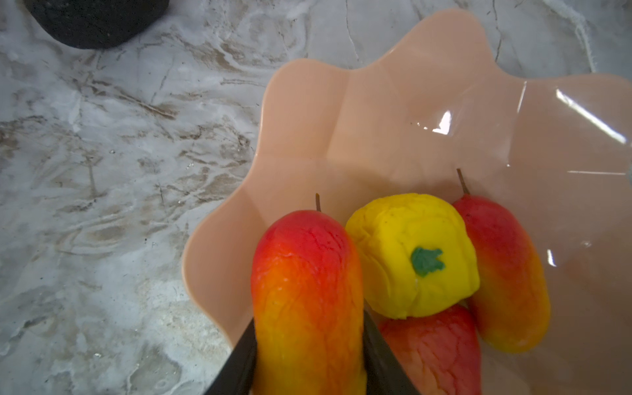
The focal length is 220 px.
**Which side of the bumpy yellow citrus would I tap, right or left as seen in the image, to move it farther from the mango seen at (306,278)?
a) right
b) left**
b

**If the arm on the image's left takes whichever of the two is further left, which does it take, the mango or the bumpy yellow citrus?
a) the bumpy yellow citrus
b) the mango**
b

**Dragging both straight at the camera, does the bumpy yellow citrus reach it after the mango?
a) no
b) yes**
b

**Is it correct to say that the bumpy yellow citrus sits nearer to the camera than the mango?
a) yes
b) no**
b

